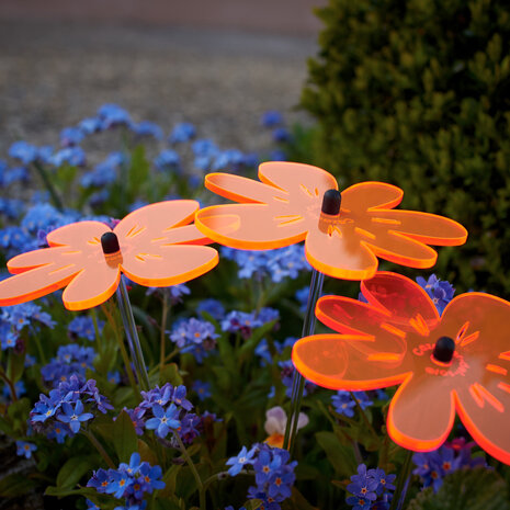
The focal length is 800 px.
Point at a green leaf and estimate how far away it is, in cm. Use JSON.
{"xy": [124, 437], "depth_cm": 57.0}
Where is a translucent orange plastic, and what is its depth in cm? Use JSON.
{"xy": [320, 231], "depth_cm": 53.7}
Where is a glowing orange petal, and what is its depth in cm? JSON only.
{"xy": [349, 362], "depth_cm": 49.5}
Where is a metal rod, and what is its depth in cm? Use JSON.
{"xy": [296, 374], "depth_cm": 58.8}
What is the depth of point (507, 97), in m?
0.791
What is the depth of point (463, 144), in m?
0.799
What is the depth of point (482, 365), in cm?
50.5
